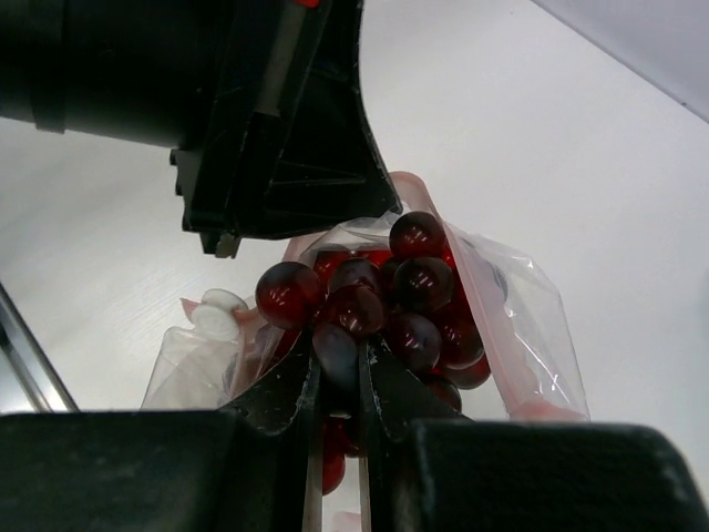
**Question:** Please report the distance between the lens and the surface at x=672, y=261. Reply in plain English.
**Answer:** The surface at x=672, y=261 lies at roughly 430 mm from the camera.

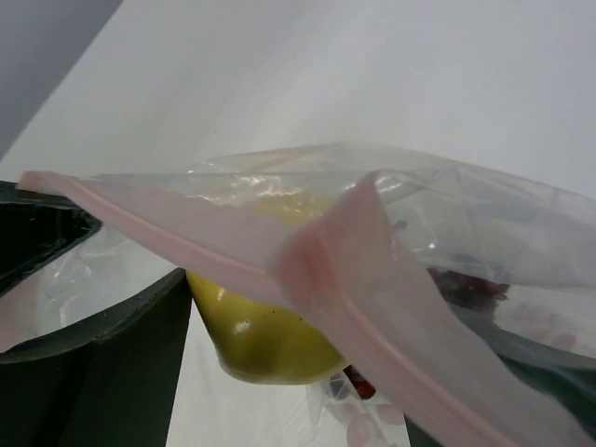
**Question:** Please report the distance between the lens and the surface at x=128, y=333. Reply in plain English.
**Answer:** The surface at x=128, y=333 lies at roughly 87 mm from the camera.

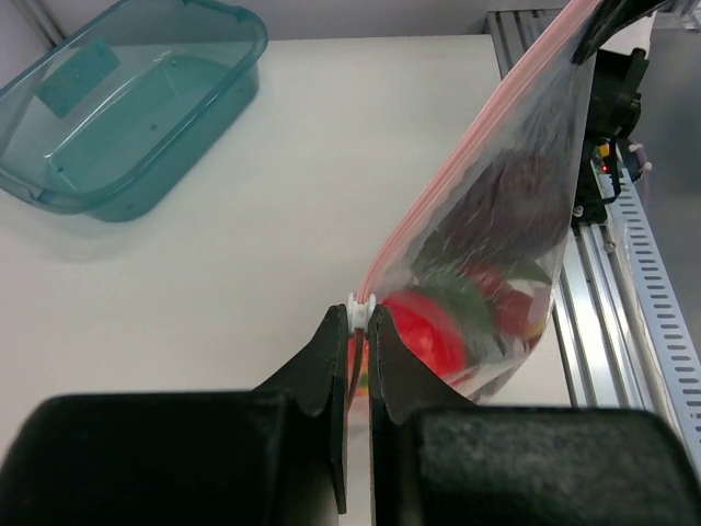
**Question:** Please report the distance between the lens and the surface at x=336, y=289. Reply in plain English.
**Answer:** The surface at x=336, y=289 lies at roughly 471 mm from the camera.

